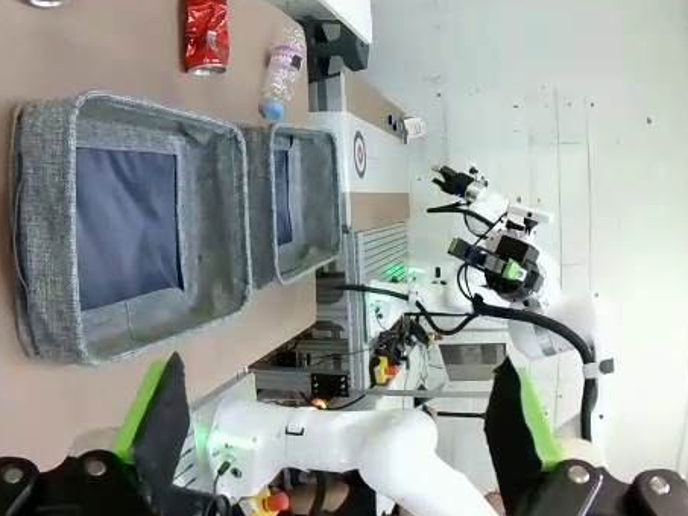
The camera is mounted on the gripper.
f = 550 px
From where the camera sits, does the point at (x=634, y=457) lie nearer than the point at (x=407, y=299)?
nope
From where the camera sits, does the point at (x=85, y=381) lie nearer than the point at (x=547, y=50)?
yep
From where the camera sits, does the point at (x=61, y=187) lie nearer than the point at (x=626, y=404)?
yep
